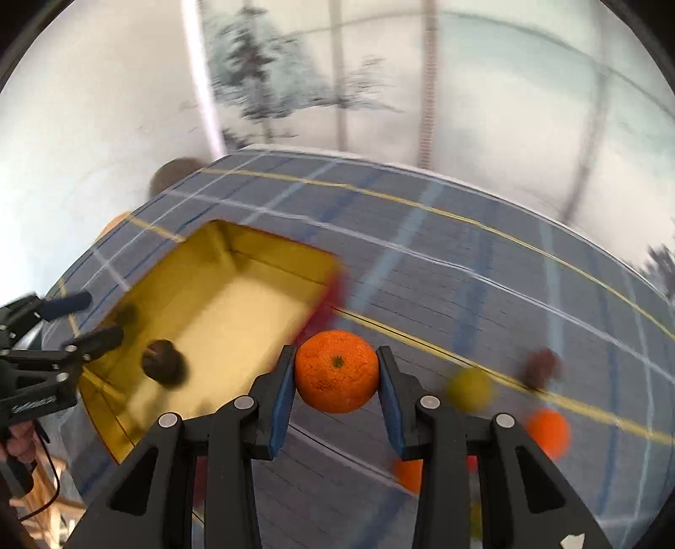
<question>How much distance separates the camera from the spot at pixel (479, 186)? Reply in plain English.</question>
<answer>Roughly 26.1in from the viewpoint.</answer>
<question>Please tell me the depth of the spot at pixel (204, 161) as seen from the camera. Reply in plain English.</question>
<answer>I'd estimate 59.7in.</answer>
<question>For this image, determine the depth of the spot at pixel (344, 135). Reply in plain English.</question>
<answer>Its depth is about 40.1in.</answer>
<question>Looking at this photo, what's the depth of the spot at pixel (284, 473)? Reply in plain English.</question>
<answer>Estimated at 5.6in.</answer>
<question>distance camera the spot at pixel (183, 270)
Reply in plain English.</question>
<answer>Roughly 10.2in.</answer>
<question>Camera-to-spot at pixel (276, 345) range? Reply in plain English.</question>
<answer>About 8.4in from the camera.</answer>
<question>Looking at this photo, what's the depth of the spot at pixel (385, 192)? Reply in plain English.</question>
<answer>About 15.1in from the camera.</answer>
